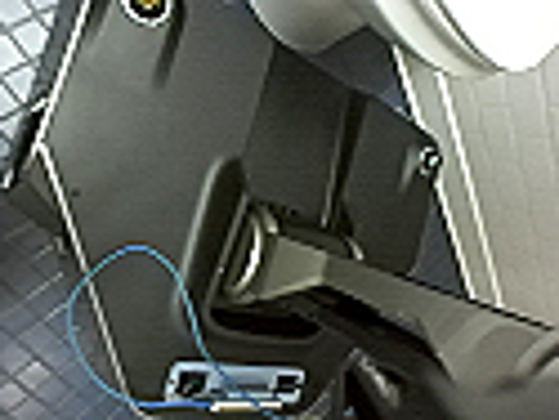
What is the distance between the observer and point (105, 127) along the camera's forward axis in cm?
45.3

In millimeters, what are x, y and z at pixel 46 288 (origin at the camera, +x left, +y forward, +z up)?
(413, 716, -139)

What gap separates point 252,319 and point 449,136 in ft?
2.643

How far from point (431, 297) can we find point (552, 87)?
28.00 inches

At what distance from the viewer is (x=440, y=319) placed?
11.54 inches

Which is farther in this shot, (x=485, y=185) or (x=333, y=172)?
(x=485, y=185)

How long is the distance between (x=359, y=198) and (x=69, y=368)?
62.6 cm

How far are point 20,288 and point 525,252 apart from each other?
123.4cm

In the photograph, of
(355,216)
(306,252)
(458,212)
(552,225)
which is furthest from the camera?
(458,212)

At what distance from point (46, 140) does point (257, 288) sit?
0.272 metres

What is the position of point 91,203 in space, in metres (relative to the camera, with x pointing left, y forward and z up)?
(0.206, 0.446, 0.007)

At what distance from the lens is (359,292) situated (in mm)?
357

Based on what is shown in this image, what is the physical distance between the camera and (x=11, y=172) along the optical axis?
18.46 inches

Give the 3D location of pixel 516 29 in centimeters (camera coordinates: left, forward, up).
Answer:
(-30.4, 50.9, 23.2)

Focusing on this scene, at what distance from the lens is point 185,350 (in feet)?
1.686

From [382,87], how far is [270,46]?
1.850 feet

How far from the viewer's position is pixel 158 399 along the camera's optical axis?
0.498 meters

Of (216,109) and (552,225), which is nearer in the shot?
(216,109)

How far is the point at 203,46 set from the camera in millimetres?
510

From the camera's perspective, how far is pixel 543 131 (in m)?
0.856

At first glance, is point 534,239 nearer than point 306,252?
No

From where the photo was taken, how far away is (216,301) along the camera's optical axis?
55.1 centimetres

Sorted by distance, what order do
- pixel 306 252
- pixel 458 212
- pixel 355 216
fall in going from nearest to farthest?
1. pixel 306 252
2. pixel 355 216
3. pixel 458 212
